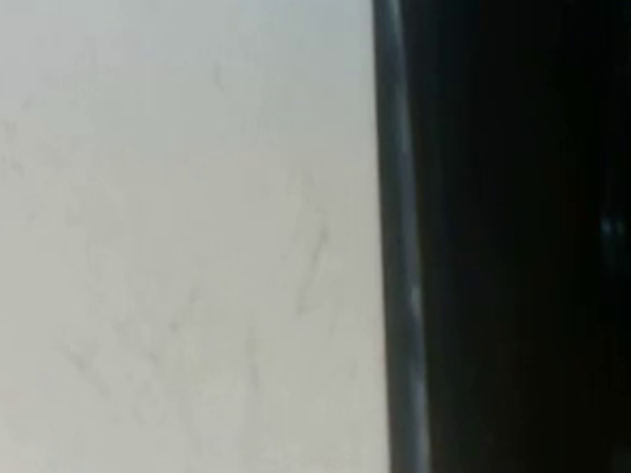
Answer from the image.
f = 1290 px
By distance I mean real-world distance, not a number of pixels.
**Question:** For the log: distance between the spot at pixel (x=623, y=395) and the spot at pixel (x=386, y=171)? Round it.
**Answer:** ~4 centimeters

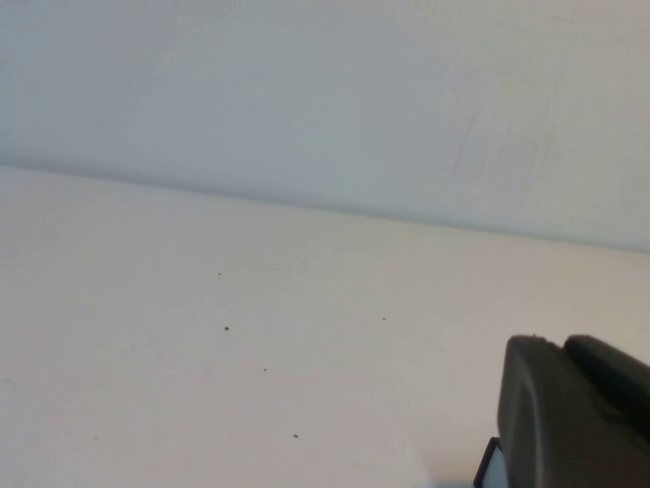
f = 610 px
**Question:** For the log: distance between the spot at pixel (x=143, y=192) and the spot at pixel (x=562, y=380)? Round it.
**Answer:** ~66 centimeters

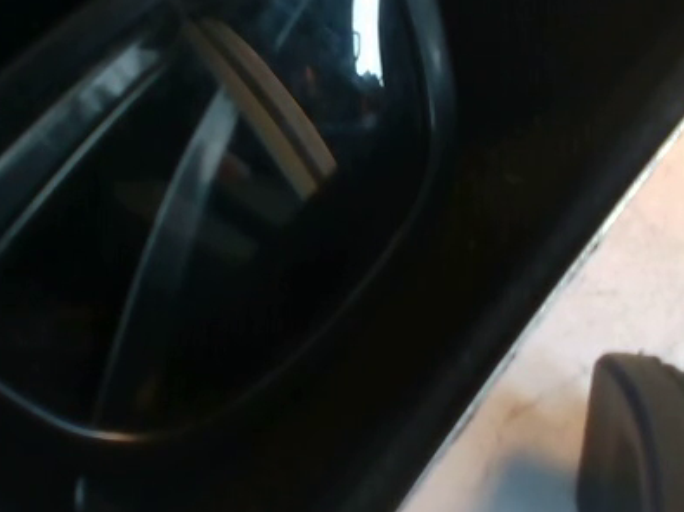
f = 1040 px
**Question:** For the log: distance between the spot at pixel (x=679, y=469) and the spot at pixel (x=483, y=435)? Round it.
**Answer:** ~2 centimeters

